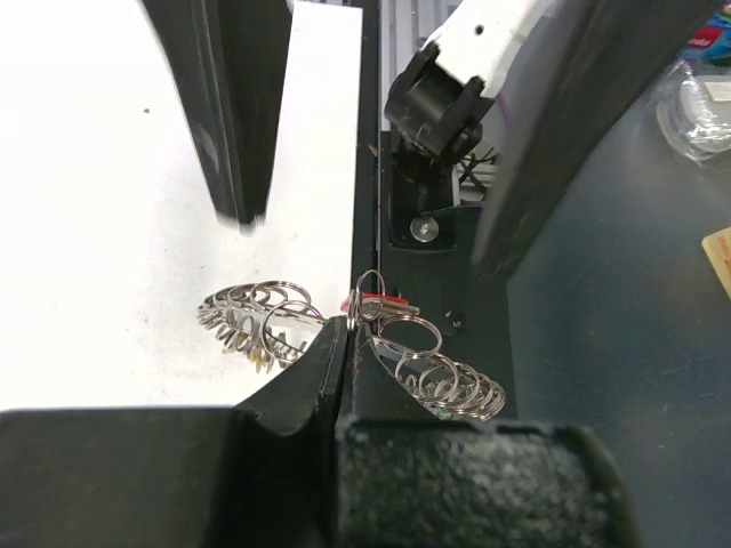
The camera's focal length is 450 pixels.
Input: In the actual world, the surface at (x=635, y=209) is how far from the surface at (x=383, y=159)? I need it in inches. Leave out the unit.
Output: 12.0
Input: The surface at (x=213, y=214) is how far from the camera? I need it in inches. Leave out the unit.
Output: 18.3
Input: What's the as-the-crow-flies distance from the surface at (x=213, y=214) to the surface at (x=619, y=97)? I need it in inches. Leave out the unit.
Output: 17.0
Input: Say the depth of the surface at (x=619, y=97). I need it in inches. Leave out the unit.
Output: 3.4
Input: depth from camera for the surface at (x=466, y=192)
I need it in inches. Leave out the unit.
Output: 20.0
